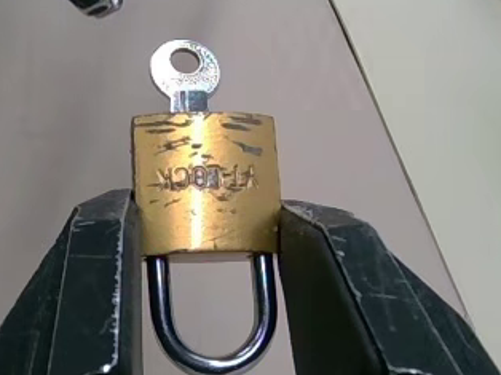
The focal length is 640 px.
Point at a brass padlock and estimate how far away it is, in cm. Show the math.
Position in the image: (206, 166)
Edge pixels: (141, 212), (280, 204)
Size in pixels = √((280 - 141)² + (212 - 204)²) = 139 px
Real size ≈ 2.3 cm
Distance = focal length · real size / size in pixels = 640 · 2.3 / 139 = 10.6 cm
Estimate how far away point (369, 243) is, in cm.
7.9
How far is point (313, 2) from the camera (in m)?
0.335
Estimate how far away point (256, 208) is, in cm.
10.4
